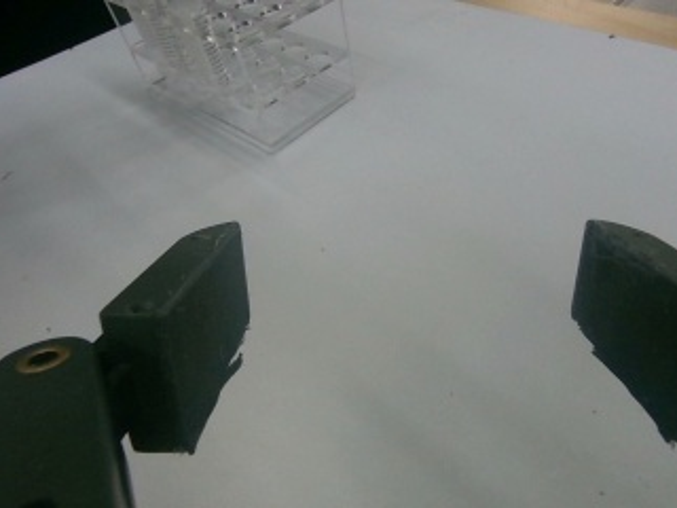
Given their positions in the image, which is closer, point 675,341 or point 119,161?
point 675,341

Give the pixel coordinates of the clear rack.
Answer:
(248, 64)

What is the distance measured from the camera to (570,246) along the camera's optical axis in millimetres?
215

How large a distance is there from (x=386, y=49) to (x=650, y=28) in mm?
229

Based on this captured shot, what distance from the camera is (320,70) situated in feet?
0.974

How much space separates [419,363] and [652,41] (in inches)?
13.94

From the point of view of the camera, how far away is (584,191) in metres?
0.236

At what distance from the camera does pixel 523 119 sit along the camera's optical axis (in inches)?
11.13

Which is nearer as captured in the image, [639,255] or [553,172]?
[639,255]

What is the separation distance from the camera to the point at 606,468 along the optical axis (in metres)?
0.152

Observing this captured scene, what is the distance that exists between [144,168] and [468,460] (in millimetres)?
260

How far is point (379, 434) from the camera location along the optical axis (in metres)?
0.174

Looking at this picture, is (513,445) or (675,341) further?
(513,445)

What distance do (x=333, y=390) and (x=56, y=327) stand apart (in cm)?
14.3

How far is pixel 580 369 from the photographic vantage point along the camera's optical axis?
176 millimetres

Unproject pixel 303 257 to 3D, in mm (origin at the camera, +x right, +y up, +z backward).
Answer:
(-17, -2, -237)

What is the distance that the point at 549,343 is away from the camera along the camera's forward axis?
0.185 m

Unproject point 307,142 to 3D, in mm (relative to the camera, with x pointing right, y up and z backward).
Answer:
(-19, 72, -300)
